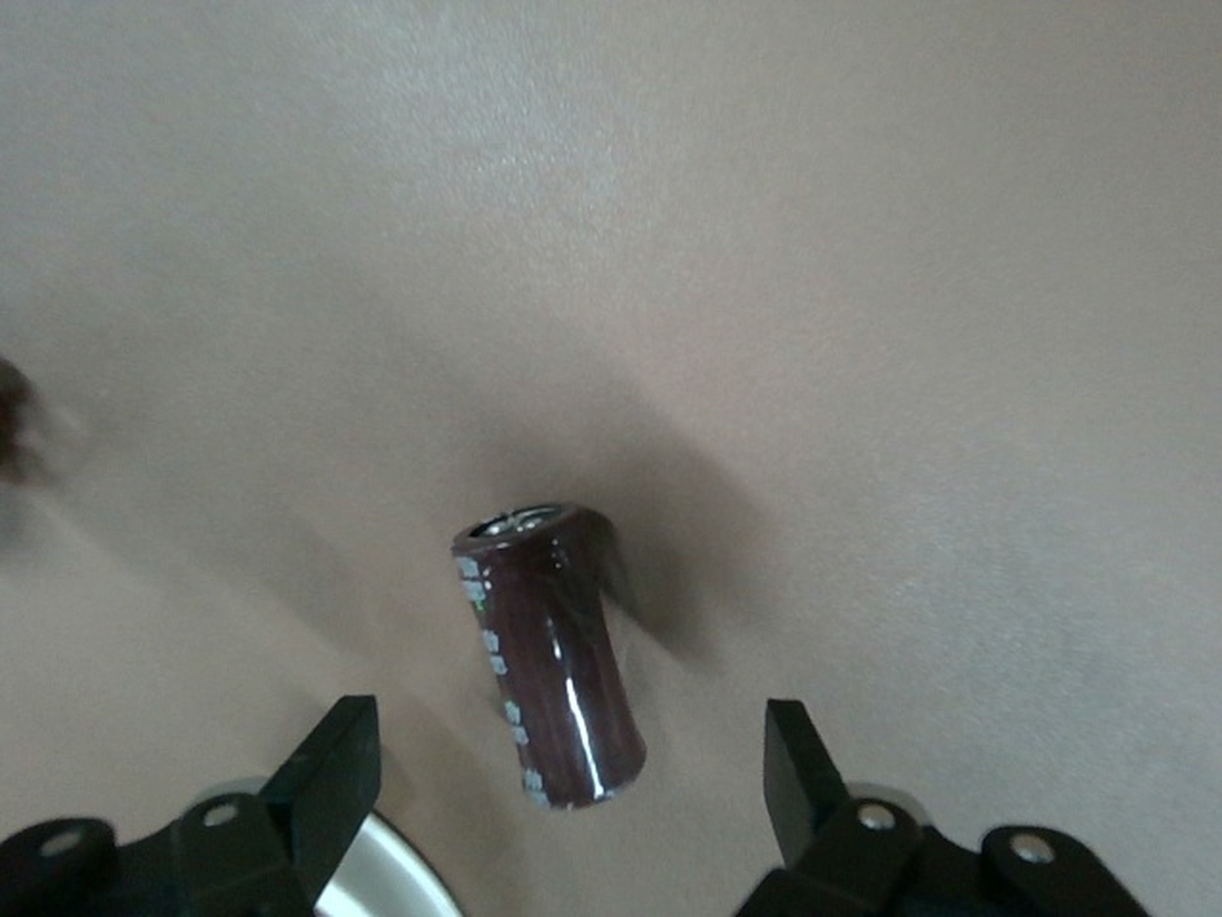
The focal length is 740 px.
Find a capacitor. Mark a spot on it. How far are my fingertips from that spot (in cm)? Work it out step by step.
Where the fingertips would meet: at (570, 746), depth ≈ 16.4 cm
Capacitor: at (550, 656), depth ≈ 15.4 cm
Ahead = object depth - fingertip depth = 15.4 - 16.4 = -1.0 cm
Right of the fingertips ≈ -0.4 cm
Down from the fingertips ≈ -2.3 cm
Straight-line distance = √(ahead² + right² + down²) = √((-1.0)² + (-0.4)² + (-2.3)²) = 2.5 cm
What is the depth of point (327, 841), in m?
0.13
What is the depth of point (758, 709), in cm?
18.2
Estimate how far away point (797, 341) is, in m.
0.17
